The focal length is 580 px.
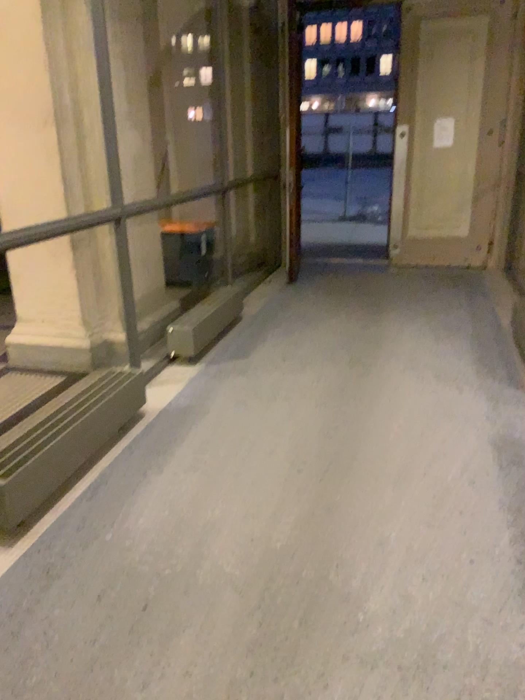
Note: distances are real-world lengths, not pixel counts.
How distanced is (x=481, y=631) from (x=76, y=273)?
3.42 m

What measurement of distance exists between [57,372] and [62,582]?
6.49 ft

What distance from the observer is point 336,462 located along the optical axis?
9.03ft

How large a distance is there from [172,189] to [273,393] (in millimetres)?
2182

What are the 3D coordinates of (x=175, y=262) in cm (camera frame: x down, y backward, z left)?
(-66, -483, 72)

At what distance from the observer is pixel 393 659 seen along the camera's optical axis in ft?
5.70

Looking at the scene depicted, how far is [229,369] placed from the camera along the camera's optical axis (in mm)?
3807

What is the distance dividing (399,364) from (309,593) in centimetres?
212

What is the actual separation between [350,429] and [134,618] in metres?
1.51

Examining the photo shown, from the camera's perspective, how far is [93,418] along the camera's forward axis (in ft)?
8.95

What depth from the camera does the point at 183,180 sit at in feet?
15.8

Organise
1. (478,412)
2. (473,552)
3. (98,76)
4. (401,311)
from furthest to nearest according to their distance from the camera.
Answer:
1. (401,311)
2. (98,76)
3. (478,412)
4. (473,552)

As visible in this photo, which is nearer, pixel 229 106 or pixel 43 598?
pixel 43 598

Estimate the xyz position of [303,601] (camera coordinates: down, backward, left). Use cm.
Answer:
(87, -195, -14)

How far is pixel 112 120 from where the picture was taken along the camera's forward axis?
397cm

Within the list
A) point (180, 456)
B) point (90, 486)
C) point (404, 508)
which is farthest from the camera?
point (180, 456)

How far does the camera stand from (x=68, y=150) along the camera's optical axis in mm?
3875

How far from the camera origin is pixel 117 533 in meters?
2.30

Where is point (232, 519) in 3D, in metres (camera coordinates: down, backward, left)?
(0.72, -2.37, 0.12)

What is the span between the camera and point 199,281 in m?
4.94

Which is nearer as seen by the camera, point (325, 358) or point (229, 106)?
point (325, 358)

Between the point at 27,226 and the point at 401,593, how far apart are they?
7.16 feet

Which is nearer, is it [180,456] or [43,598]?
[43,598]
